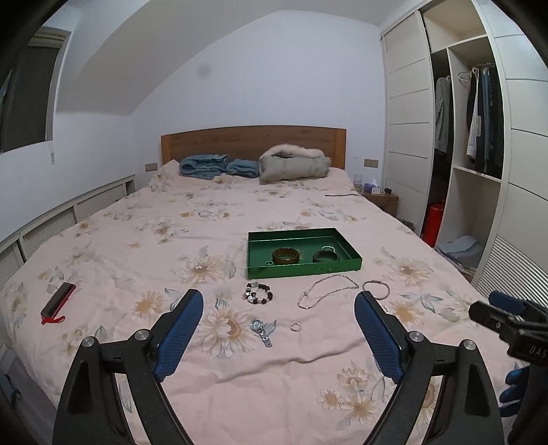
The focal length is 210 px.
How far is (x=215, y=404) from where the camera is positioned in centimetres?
21.5

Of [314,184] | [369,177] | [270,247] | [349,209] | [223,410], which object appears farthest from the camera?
[369,177]

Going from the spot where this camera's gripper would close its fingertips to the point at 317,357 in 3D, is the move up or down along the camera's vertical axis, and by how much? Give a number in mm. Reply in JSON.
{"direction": "down", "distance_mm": 170}

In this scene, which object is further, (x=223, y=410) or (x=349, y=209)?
(x=349, y=209)

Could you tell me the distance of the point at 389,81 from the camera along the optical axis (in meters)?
1.54

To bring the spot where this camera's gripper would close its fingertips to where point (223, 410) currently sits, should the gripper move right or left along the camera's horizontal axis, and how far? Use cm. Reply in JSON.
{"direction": "left", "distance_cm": 7.6}

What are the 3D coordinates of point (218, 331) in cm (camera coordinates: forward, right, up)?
(34.3, -11.0, -17.8)

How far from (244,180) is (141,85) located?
154.4 centimetres

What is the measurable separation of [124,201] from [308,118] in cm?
171.6

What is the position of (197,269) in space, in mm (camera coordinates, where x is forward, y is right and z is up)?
(521, -213, -96)

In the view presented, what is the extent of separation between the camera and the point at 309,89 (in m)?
1.67

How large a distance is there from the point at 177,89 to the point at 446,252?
2801mm

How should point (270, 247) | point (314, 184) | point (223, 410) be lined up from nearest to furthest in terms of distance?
1. point (223, 410)
2. point (270, 247)
3. point (314, 184)

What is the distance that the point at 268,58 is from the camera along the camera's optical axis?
5.045ft

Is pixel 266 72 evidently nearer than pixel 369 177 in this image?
Yes

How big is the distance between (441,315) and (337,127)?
1928mm

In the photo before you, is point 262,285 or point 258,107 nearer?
point 262,285

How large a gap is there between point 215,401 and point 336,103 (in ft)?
7.28

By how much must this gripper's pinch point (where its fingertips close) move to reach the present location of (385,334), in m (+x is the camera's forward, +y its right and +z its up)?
(-0.058, 0.045, -0.007)

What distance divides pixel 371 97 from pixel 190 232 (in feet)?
6.90

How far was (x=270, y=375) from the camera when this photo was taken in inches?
10.65

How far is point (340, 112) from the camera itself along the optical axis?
1754mm

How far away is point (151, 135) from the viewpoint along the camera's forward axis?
70.18 inches

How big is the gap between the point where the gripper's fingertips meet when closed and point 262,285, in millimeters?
353

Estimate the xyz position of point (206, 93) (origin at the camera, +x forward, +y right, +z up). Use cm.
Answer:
(165.6, -71.5, 136.8)

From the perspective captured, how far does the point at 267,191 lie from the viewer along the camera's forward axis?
4.364 feet

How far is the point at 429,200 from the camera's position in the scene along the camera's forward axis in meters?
1.36
